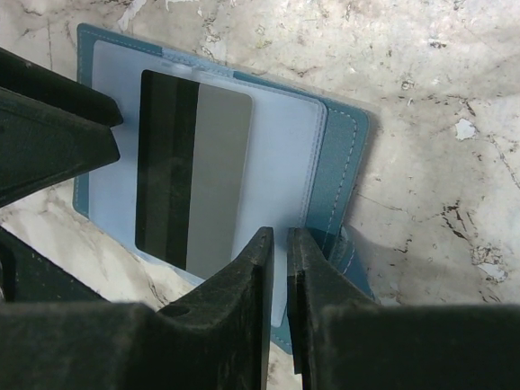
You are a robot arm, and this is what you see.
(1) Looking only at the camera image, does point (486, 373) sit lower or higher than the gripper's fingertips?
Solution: Lower.
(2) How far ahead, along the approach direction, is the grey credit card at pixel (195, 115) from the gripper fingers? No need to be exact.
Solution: About 2 inches.
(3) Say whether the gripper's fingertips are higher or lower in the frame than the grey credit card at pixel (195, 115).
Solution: Lower.
